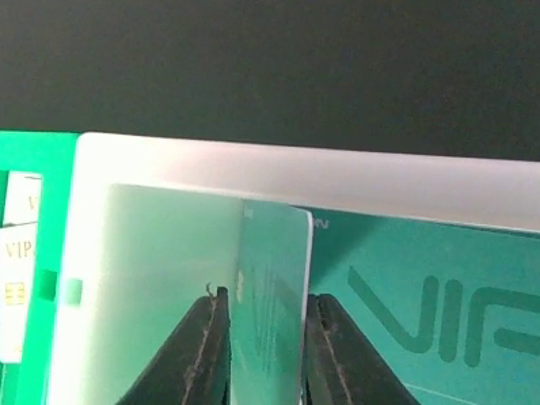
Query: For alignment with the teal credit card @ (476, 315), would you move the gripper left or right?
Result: right
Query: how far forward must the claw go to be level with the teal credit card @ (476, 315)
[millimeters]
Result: 30 millimeters
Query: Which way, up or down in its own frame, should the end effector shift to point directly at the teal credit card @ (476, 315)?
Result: down
